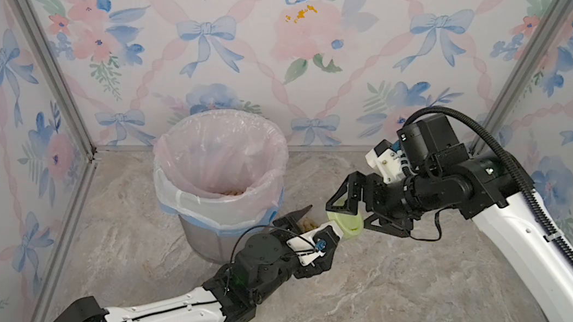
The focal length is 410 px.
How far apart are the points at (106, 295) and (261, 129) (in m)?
0.522
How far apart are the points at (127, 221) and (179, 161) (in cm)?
27.8
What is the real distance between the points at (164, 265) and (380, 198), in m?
0.581
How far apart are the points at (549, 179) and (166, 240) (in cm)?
94.4
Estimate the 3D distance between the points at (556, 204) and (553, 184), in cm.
4.8
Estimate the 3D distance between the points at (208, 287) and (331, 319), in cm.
39.4
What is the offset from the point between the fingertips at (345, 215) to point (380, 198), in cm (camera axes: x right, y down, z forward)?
3.5, -3.1, -9.2
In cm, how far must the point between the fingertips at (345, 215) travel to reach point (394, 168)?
11.8
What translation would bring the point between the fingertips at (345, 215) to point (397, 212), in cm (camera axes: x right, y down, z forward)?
5.7, -1.0, -10.5
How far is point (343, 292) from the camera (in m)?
0.947
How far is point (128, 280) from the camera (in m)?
0.964
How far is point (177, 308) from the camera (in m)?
0.546
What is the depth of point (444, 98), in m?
1.134
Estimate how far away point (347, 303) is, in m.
0.929
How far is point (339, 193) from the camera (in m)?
0.662
